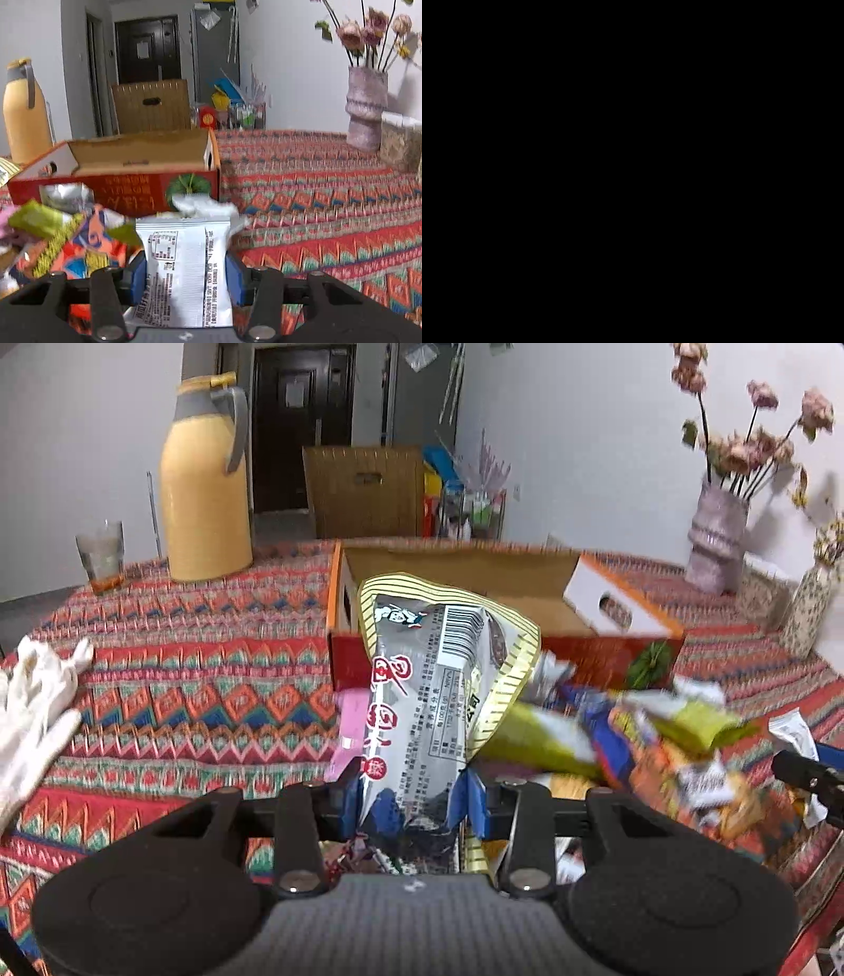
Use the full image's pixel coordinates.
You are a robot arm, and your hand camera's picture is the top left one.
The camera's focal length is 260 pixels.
Is the surface at 113,202 located more distant from the camera compared to the green packet at 40,219? Write 1 for yes and 0 for no. Answer: 1
Give the depth of the lidded container at 402,144 relative to the camera. Report lengths in m. No need to be exact. Answer: 0.49
Which is closest to the camera between the surface at 108,58 and the white snack packet at 186,258? Answer: white snack packet at 186,258
